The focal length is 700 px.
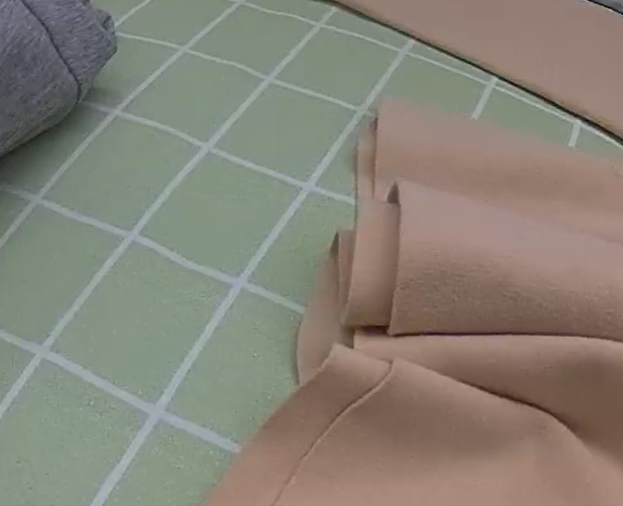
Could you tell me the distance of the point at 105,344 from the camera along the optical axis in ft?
0.612

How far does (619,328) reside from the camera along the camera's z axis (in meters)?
0.179

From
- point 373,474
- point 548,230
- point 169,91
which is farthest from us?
point 169,91

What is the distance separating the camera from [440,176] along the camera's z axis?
230 millimetres

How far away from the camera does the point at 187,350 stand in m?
0.187

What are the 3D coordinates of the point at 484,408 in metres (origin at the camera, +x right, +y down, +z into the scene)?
(0.044, 0.038, 0.168)

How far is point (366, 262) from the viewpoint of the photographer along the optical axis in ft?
0.607

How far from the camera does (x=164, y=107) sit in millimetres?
251

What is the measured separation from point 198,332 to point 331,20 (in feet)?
0.555

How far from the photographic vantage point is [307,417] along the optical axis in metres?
0.163

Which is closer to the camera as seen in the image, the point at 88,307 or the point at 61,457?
the point at 61,457

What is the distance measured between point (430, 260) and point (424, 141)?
0.075m

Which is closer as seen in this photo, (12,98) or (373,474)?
(373,474)

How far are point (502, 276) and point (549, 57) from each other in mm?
165

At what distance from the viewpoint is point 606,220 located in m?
0.221

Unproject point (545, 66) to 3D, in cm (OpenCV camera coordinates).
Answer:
(10.2, -8.8, 29.1)

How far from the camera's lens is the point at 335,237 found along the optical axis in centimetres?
21.0

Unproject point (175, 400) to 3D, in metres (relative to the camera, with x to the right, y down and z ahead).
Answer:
(-0.036, 0.038, 0.178)

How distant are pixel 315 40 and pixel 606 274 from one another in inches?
6.29

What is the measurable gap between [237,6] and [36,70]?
0.118m

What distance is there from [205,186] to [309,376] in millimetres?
78

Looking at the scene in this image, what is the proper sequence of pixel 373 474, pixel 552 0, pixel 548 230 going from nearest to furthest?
pixel 373 474 → pixel 548 230 → pixel 552 0

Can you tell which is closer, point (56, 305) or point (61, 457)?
point (61, 457)
